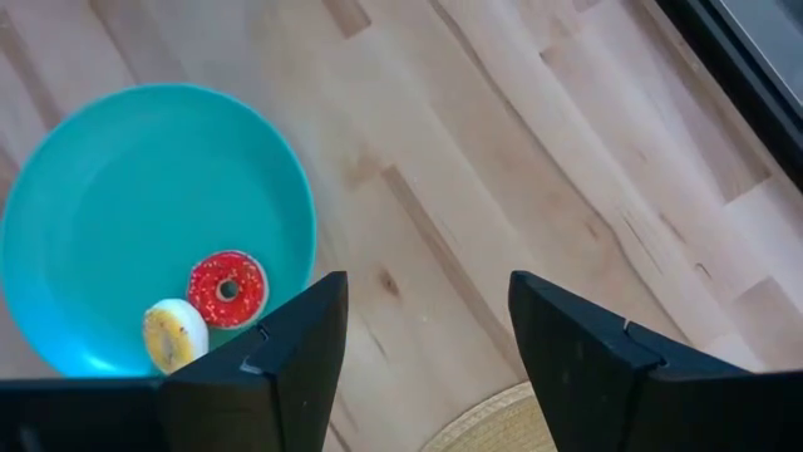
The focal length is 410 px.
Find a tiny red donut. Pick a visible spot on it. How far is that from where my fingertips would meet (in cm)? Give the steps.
Where the fingertips would meet: at (439, 293), depth ≈ 10.9 cm
Tiny red donut: at (227, 293), depth ≈ 25.9 cm
Forward = object depth - fingertip depth = 25.9 - 10.9 = 15.0 cm
Right of the fingertips ≈ -11.9 cm
Down from the fingertips ≈ 2.5 cm
Distance = √(forward² + right² + down²) = √(15.0² + (-11.9)² + 2.5²) = 19.3 cm
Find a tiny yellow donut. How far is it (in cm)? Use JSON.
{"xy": [173, 327], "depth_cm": 23.8}
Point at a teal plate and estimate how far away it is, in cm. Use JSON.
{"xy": [163, 180], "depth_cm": 28.0}
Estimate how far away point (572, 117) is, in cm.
28.8
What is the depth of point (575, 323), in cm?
7.6
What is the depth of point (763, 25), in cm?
28.7
